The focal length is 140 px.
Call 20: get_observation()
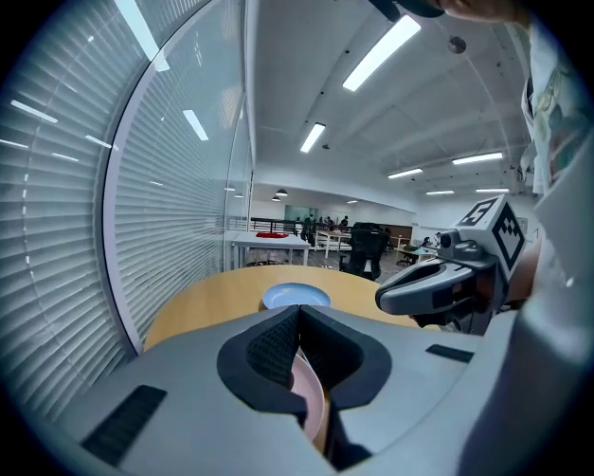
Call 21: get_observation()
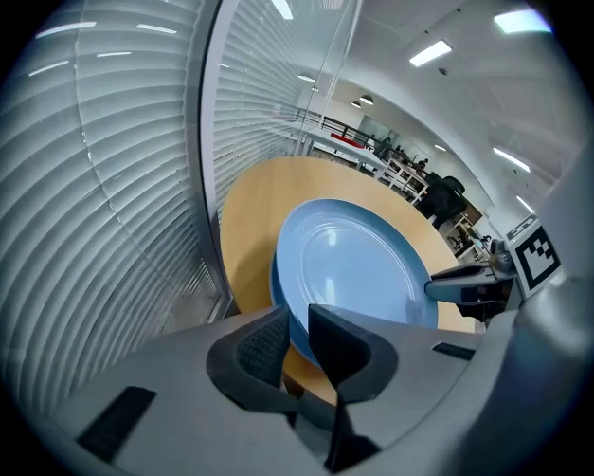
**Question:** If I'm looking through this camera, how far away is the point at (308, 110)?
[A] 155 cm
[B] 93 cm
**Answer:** B

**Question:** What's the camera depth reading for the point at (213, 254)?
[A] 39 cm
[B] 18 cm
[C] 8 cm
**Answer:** A

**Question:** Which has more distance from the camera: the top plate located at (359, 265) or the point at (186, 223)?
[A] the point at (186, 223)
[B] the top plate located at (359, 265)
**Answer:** A

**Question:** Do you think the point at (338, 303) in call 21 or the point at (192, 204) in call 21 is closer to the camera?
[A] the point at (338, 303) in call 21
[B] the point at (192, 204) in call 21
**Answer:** A

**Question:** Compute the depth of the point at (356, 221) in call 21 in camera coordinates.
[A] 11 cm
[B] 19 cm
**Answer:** B

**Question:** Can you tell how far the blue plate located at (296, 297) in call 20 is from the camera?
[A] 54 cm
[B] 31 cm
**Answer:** A

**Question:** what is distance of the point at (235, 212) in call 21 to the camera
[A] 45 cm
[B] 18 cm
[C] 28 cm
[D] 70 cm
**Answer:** C

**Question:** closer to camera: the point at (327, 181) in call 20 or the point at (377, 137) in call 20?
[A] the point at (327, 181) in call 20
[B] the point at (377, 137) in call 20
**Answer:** B

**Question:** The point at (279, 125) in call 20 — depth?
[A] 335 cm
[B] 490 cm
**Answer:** A

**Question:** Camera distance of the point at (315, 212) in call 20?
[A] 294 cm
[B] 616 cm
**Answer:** B

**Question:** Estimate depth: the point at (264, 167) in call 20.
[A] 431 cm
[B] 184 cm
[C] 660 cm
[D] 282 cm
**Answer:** A

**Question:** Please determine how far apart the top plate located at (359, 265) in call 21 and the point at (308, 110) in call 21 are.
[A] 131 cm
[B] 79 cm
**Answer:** A

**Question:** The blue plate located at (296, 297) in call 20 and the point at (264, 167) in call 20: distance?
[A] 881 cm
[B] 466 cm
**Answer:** B

